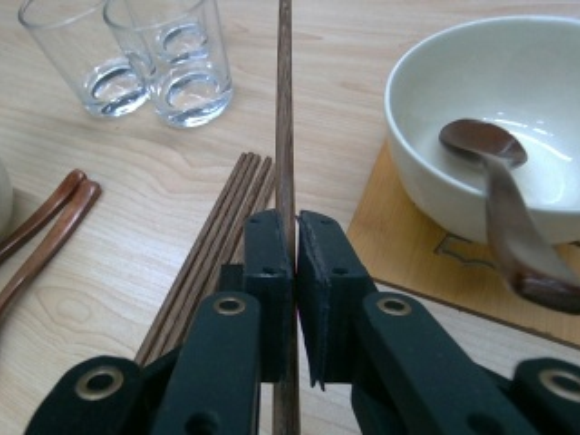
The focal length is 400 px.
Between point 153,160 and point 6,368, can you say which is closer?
point 6,368

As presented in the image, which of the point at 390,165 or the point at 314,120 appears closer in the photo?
the point at 390,165

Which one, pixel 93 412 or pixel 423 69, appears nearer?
pixel 93 412

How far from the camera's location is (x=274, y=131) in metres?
0.28

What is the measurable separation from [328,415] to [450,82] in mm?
186

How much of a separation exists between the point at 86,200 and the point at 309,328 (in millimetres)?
229

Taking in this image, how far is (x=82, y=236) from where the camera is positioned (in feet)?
0.82

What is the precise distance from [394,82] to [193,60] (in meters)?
0.13

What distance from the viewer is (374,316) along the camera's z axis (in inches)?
2.70

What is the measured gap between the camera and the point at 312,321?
82mm

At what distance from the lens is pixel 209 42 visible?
256 mm

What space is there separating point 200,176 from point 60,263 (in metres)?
0.11

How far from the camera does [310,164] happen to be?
10.32 inches

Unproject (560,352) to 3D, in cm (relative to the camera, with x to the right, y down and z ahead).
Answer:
(11.9, 6.0, 18.5)

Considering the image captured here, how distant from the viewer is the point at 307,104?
0.29 m

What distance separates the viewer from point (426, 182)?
172mm

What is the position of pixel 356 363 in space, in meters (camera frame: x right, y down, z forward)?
(0.013, 0.028, 0.078)
